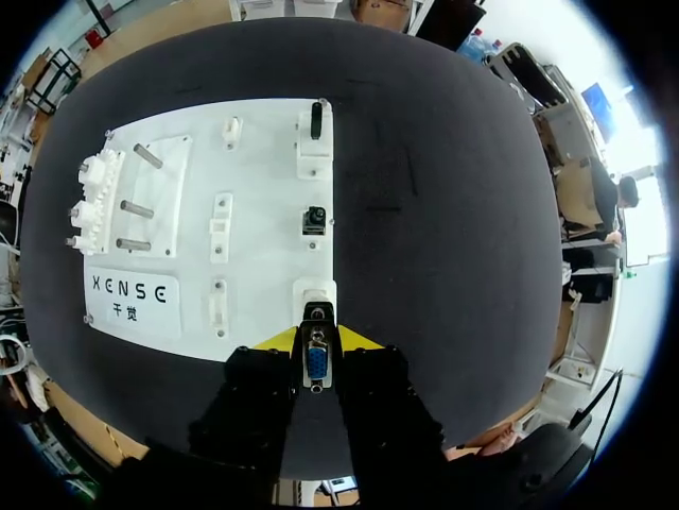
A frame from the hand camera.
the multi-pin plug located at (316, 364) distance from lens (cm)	9.7
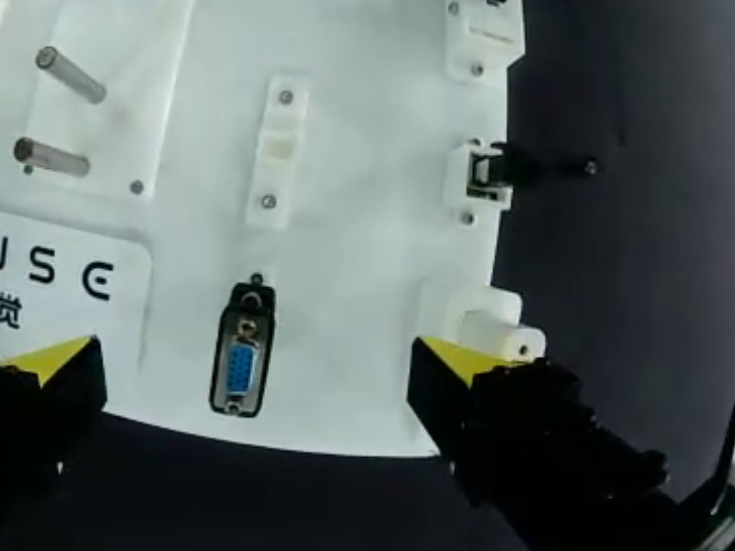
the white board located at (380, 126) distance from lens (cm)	15.9
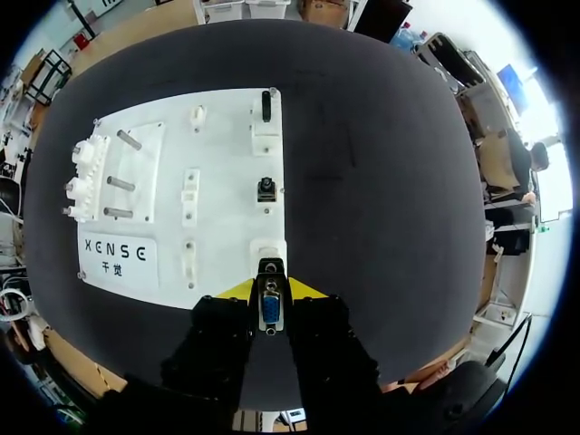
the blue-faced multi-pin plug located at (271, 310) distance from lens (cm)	9.8
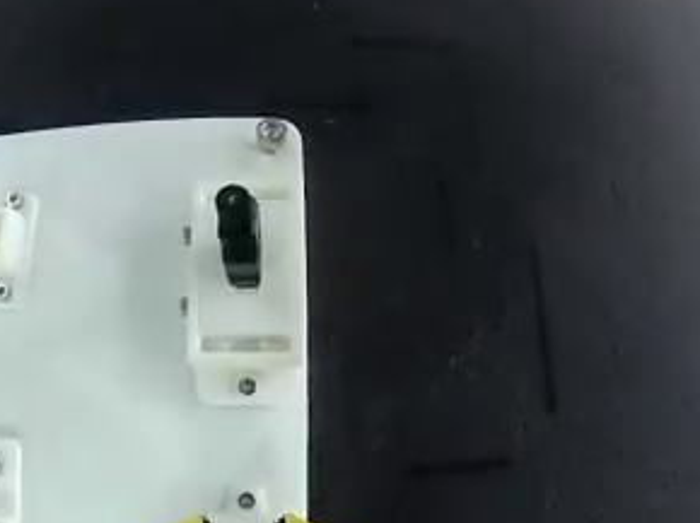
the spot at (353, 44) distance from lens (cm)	19.4
